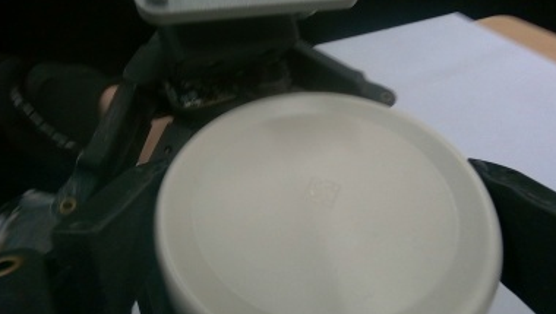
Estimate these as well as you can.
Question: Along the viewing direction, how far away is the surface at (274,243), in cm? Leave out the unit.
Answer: 6.7

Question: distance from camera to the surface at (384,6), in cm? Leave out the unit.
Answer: 59.5

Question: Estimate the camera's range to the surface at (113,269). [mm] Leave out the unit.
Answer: 64

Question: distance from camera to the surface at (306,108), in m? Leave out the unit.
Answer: 0.093

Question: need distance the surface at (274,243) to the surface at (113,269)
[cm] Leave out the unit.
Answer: 3.3

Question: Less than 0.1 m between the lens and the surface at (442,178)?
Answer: Yes.

